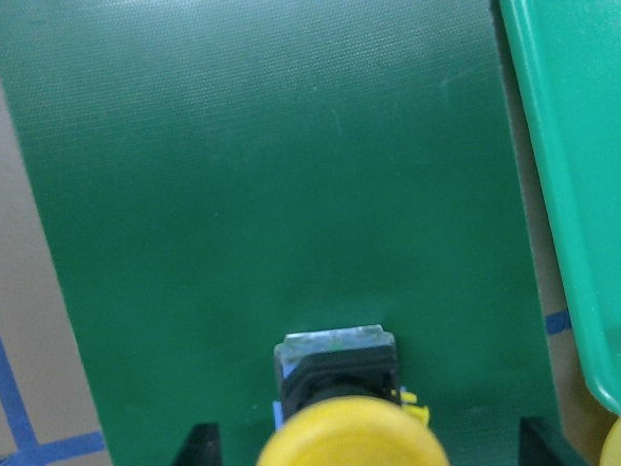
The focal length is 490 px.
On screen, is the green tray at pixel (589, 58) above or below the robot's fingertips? above
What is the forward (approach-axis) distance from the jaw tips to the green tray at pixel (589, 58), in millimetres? about 70 mm
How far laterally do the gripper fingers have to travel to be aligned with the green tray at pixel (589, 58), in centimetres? right: 10.2 cm
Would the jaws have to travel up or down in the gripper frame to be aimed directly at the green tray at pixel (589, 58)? up
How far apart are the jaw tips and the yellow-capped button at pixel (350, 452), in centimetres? about 4.6 cm
